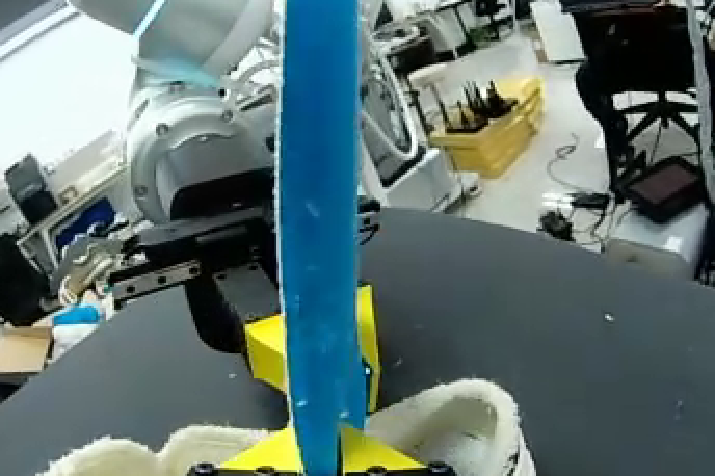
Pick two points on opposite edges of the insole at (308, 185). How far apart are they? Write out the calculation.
Physical size ~ 1.2 cm
Endpoints: (276, 186), (355, 185)
Size in pixels = sqrt((355 - 276)**2 + (186 - 185)**2) = 79 px
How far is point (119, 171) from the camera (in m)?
3.92
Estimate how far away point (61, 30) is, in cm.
346.2
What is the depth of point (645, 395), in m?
0.17
